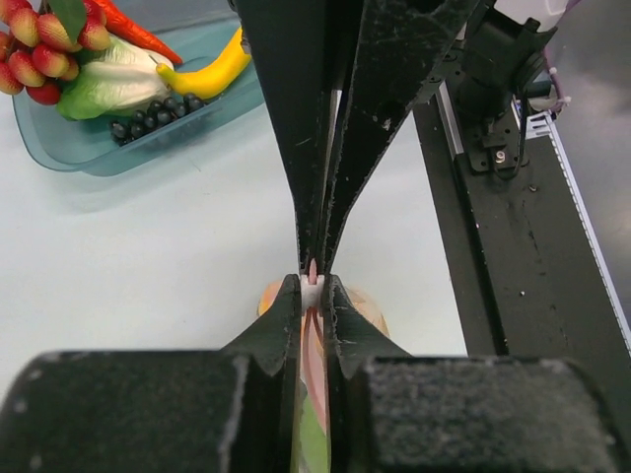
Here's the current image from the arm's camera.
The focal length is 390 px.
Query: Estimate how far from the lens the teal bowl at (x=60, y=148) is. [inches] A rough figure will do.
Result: approx. 20 in
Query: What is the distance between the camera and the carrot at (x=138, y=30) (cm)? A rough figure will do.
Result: approx. 54 cm
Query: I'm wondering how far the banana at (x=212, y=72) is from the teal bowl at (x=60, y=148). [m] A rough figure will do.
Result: approx. 0.22 m
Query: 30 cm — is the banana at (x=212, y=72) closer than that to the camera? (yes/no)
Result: no
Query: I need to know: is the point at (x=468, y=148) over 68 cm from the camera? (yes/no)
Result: no
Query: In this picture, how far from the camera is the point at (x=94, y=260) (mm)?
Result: approx. 499 mm
